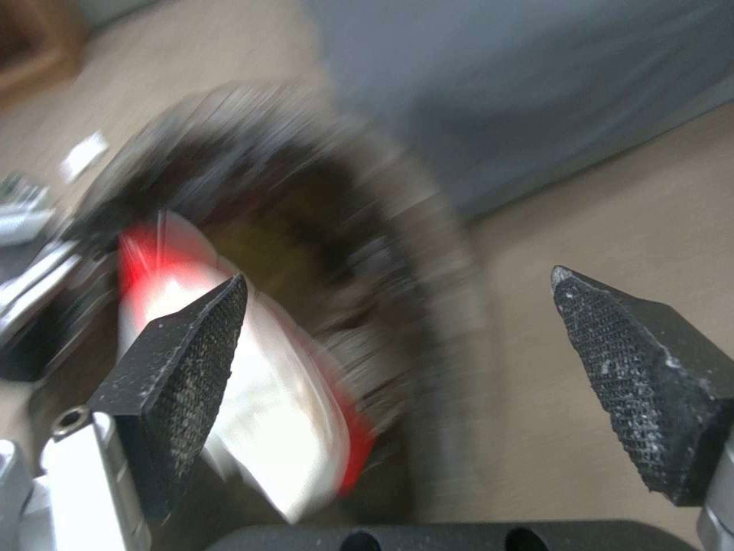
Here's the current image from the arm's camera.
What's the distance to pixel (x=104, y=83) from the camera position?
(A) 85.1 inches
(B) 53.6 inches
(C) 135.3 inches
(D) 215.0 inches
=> (B)
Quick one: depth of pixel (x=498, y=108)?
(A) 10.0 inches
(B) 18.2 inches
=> (B)
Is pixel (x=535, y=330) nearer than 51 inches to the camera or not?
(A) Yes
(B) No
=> (A)
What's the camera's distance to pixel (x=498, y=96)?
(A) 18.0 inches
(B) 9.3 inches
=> (A)
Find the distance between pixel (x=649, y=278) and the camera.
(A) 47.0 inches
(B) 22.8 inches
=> (B)
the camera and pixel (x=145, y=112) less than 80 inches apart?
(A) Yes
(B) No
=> (A)
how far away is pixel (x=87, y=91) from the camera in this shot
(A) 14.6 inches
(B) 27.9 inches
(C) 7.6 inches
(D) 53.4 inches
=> (D)
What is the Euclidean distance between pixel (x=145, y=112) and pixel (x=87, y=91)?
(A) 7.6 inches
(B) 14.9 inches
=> (B)
